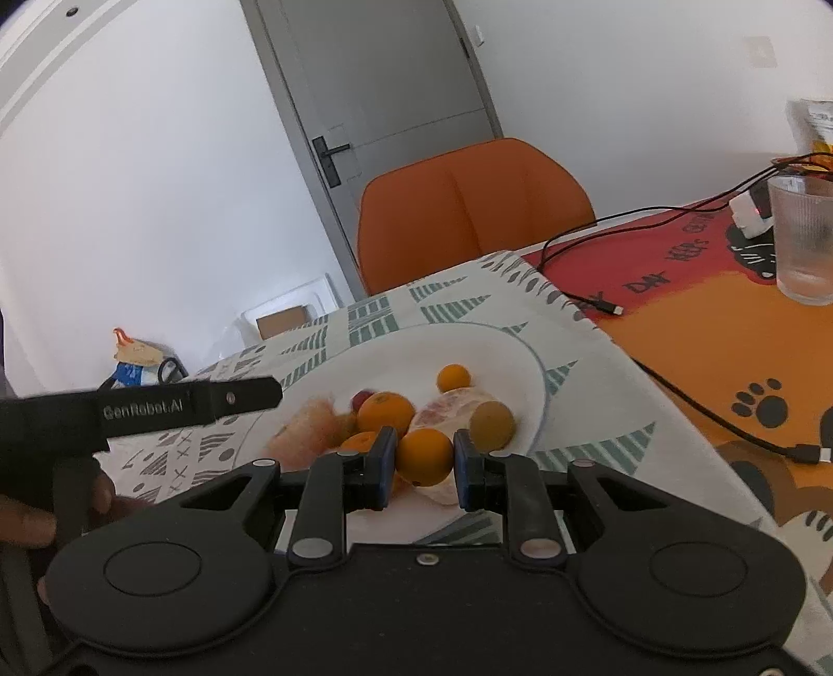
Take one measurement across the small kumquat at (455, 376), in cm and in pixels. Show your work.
Physical size ~ 2.3 cm
Opposite edges: (436, 381), (469, 373)
Size in the image = sqrt((469 - 436)**2 + (381 - 373)**2) = 34 px
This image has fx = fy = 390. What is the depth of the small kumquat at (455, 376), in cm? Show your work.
Depth = focal length * physical size / size in the image = 390 * 2.3 / 34 = 26.4 cm
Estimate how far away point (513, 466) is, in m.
0.09
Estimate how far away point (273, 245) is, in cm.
159.8
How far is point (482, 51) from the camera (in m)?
1.28
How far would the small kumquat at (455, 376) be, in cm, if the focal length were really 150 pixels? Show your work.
Depth = focal length * physical size / size in the image = 150 * 2.3 / 34 = 10.1 cm
